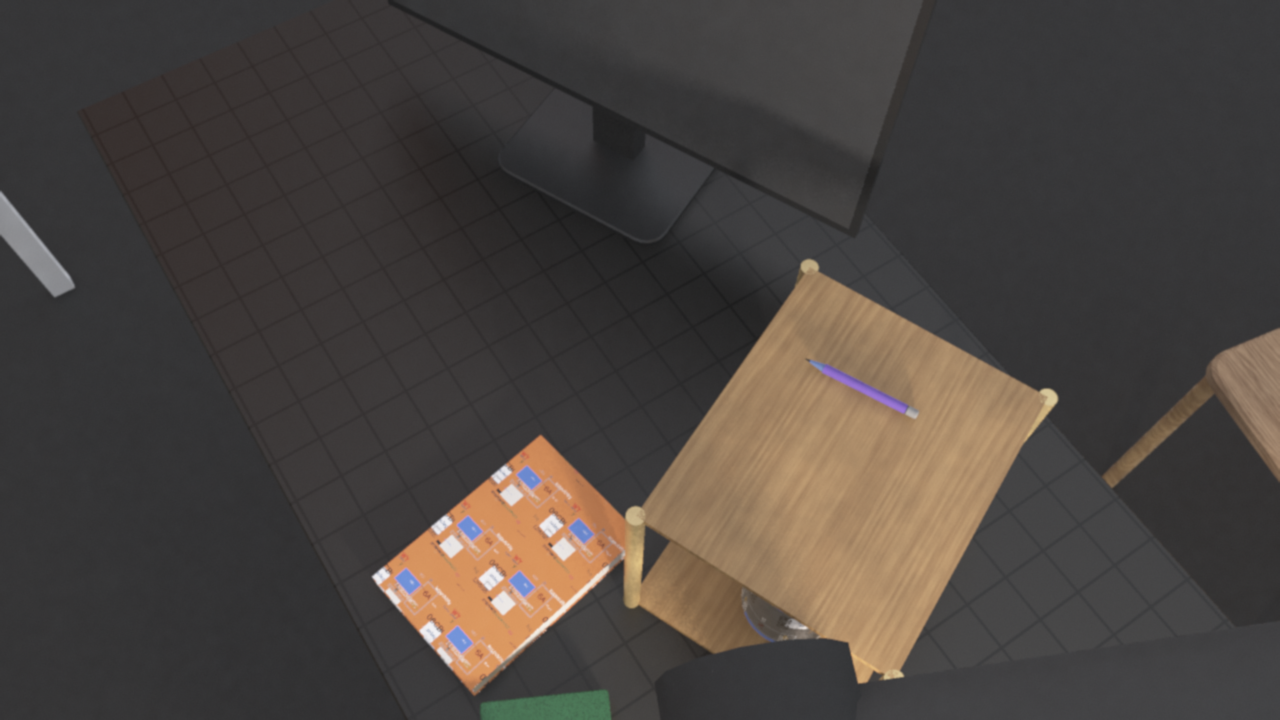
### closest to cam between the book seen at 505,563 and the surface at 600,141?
That's the book seen at 505,563.

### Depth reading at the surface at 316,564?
It's 202.3 cm away.

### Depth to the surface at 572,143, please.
It's roughly 129.8 cm from the lens.

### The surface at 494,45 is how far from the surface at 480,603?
~60.9 cm

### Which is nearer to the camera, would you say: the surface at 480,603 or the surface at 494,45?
The surface at 480,603 sits closer.

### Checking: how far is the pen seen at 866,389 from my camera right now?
Depth: 90.1 cm.

